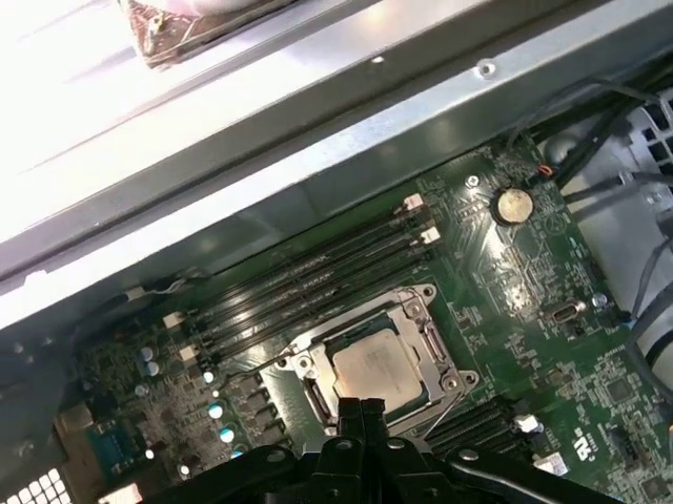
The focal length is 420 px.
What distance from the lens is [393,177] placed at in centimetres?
22.4

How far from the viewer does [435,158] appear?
0.228 m

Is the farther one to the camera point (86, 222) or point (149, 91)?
point (149, 91)

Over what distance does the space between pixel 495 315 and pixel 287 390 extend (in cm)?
12.8

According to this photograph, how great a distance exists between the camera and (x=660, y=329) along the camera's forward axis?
252mm

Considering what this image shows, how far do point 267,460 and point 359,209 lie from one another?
6.32 inches

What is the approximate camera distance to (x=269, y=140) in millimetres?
95

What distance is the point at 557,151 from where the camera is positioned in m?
0.258

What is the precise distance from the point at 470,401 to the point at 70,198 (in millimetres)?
282

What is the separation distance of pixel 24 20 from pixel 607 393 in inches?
17.36

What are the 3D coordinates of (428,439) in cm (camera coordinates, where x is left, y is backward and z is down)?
(-5.4, -23.6, 10.4)

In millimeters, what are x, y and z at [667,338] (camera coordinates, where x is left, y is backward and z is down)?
(-196, -243, 48)

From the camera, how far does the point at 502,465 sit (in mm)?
103

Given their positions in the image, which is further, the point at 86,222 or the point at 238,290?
the point at 238,290

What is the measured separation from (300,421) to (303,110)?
194mm

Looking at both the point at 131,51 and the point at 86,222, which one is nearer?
the point at 86,222

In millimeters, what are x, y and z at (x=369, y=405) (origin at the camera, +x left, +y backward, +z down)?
(-12, -146, 52)

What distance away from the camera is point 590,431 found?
0.238m

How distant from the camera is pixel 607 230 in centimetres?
25.6

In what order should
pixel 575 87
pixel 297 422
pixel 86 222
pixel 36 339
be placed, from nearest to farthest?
pixel 86 222
pixel 36 339
pixel 575 87
pixel 297 422

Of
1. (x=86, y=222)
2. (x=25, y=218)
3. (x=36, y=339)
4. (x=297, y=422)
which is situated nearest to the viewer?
(x=86, y=222)

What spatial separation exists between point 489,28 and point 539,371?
20.5 centimetres

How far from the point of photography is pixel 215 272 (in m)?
0.235
